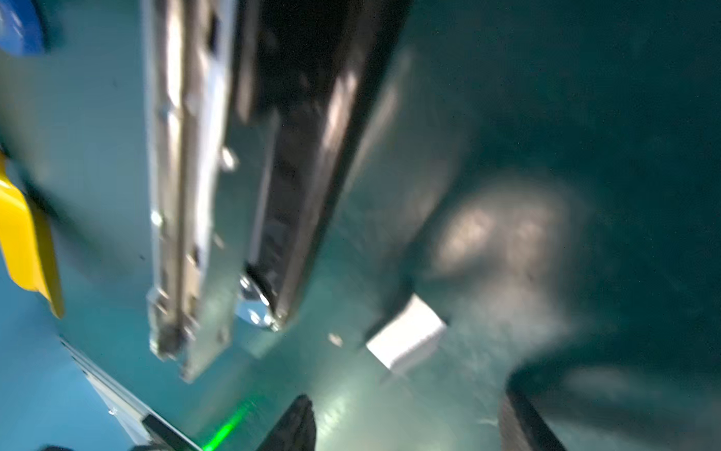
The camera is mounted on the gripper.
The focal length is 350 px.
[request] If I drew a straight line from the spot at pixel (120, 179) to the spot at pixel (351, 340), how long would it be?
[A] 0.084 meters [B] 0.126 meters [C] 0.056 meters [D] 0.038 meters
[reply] B
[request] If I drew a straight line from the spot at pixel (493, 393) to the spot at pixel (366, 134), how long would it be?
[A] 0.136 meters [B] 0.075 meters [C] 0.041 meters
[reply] B
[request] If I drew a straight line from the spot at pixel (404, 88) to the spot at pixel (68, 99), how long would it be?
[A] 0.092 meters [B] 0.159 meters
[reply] B
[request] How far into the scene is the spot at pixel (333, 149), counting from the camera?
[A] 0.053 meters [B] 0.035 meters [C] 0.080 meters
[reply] C
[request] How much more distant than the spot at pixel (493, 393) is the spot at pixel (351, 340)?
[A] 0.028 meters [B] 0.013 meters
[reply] A
